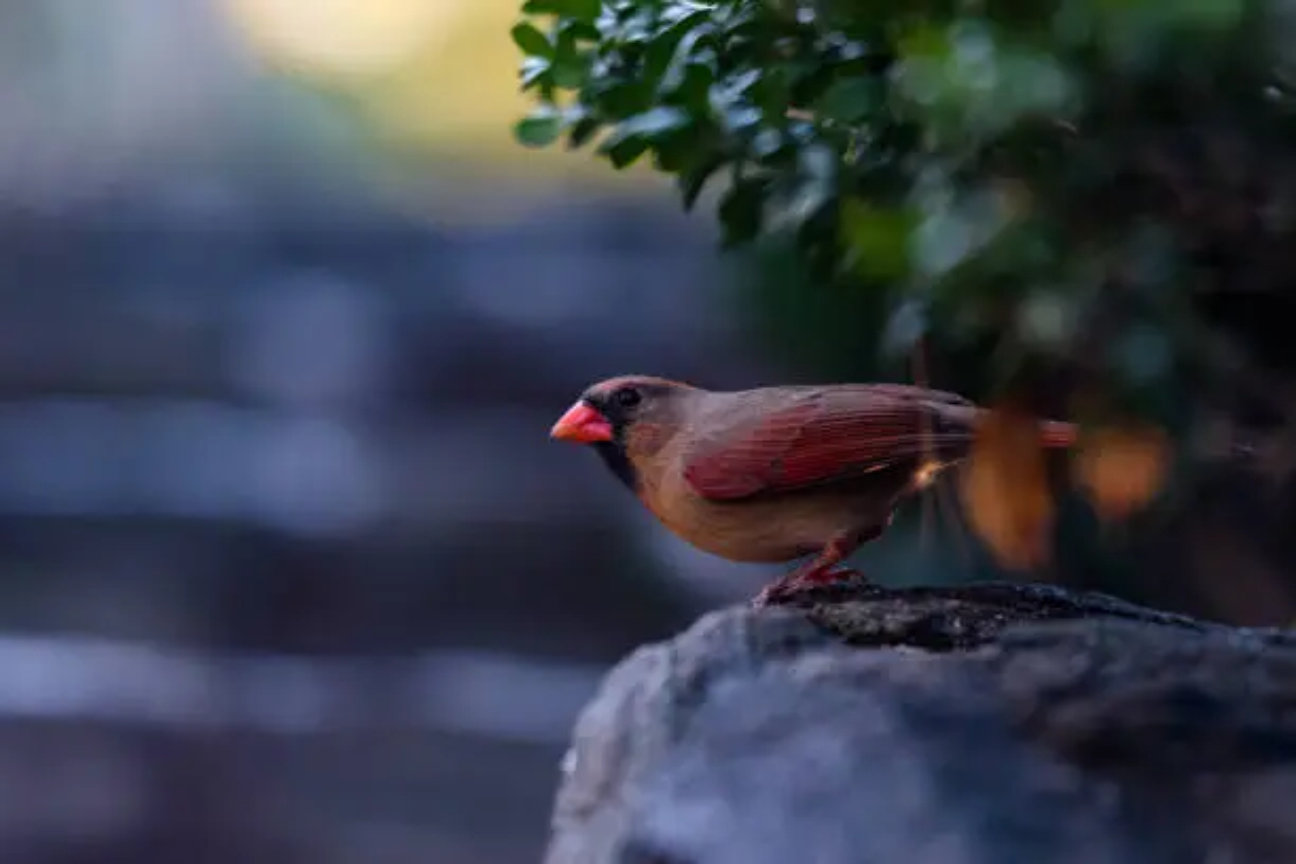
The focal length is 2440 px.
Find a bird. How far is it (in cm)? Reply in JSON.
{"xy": [776, 460], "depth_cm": 85.6}
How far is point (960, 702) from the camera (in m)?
0.718
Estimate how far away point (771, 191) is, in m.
0.803
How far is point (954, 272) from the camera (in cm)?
61.8
